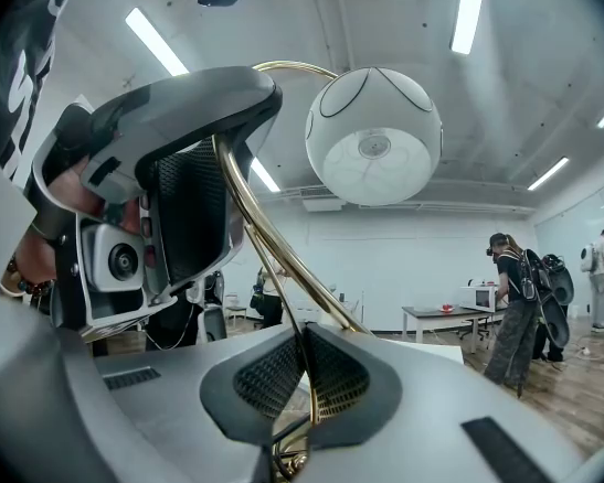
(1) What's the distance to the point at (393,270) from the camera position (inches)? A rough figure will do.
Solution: 132 inches
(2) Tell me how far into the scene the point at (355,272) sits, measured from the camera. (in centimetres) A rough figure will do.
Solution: 358 centimetres
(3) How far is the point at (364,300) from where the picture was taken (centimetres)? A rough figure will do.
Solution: 336 centimetres
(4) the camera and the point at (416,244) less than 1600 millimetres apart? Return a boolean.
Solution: false
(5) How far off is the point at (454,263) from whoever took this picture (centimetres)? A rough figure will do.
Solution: 293 centimetres
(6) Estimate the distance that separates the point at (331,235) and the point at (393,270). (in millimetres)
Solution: 1624 millimetres
